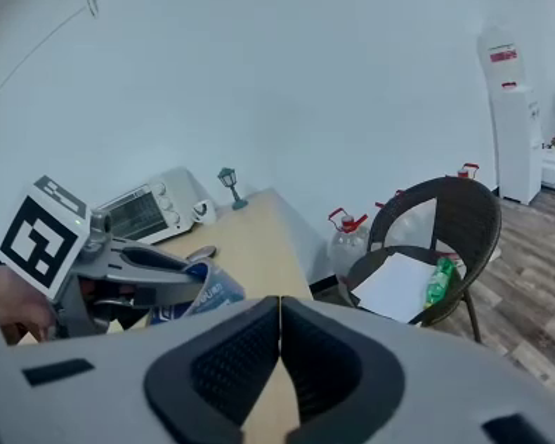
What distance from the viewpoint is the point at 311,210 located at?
110.5 cm

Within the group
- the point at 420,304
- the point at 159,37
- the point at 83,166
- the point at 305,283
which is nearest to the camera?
the point at 305,283

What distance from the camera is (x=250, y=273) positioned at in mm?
448

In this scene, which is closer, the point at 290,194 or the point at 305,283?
the point at 305,283

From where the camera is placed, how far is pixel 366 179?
1.08m

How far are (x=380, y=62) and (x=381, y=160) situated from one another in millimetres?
541

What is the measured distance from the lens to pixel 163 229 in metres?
0.82

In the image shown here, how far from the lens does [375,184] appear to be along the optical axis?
43.07 inches

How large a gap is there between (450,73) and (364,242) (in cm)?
121.8

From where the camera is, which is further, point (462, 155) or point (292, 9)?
point (462, 155)

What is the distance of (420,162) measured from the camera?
1.08m

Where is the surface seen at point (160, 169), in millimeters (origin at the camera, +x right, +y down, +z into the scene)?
(-587, -253, 964)

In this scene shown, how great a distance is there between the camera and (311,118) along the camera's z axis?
0.95 metres

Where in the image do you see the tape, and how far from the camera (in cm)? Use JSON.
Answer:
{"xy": [212, 291], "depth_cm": 17.5}

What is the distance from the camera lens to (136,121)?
0.87 metres

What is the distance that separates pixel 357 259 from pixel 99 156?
141.9 cm

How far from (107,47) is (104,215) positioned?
1255 mm

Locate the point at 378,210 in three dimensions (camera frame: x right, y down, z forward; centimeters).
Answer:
(49.0, -5.0, 97.1)
